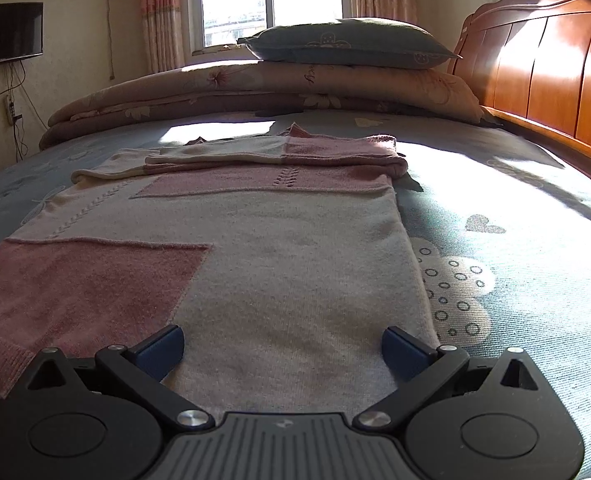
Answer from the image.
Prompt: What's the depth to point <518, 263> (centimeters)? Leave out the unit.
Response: 20.0

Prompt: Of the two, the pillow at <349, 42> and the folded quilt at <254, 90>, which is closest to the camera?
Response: pillow

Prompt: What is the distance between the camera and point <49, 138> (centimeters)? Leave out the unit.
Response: 115.2

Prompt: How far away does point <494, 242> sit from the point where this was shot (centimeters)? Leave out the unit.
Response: 22.6

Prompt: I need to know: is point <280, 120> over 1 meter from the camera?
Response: No

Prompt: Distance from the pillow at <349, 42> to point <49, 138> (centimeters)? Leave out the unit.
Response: 146.5

